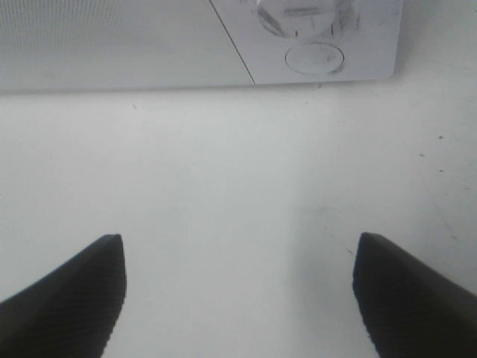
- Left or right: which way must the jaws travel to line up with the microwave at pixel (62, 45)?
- left
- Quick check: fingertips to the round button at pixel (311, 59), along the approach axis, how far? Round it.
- 5 inches
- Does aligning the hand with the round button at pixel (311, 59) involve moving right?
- yes
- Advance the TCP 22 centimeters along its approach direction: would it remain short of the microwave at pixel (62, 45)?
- no
